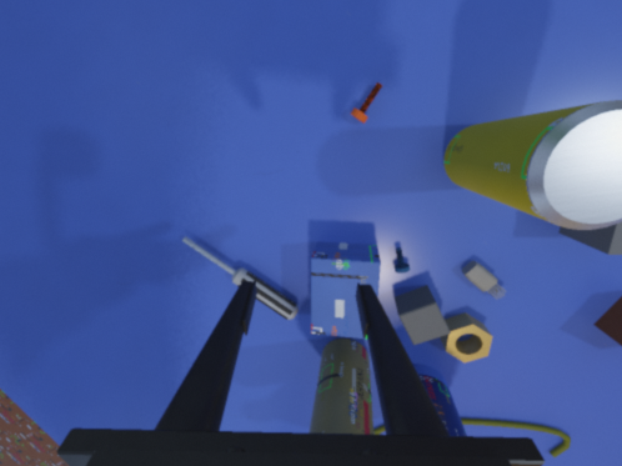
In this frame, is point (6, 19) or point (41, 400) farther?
point (41, 400)

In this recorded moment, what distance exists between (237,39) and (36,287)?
0.396 metres

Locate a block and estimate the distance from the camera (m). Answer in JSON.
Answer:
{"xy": [421, 315], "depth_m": 0.254}

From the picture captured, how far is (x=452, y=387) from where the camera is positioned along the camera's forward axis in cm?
31.2

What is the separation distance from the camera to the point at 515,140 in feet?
0.456

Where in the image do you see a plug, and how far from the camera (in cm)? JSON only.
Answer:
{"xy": [483, 279], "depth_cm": 25.8}

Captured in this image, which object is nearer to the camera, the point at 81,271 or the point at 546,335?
the point at 546,335

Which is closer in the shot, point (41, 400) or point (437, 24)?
point (437, 24)

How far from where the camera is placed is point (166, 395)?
385 millimetres

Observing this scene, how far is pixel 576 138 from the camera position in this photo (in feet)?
0.371

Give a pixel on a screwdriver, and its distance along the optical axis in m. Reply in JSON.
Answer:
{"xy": [262, 286], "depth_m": 0.294}

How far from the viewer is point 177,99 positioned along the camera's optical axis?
0.869ft

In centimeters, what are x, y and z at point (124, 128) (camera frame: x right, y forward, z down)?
(-18.7, 28.1, -10.5)

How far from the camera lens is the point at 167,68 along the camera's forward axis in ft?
0.847

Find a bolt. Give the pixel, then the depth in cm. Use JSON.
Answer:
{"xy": [401, 264], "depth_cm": 26.9}

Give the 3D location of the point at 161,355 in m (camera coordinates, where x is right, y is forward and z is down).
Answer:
(-0.194, 0.364, 0.159)

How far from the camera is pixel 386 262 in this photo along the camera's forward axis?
0.923 ft

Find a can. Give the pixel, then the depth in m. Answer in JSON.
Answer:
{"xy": [551, 164], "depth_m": 0.117}

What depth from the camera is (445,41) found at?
0.725 ft

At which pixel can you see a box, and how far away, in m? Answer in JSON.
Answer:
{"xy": [340, 286], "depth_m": 0.247}

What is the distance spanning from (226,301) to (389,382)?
26.4 centimetres

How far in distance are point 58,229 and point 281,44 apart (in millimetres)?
327

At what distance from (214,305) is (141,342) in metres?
0.126
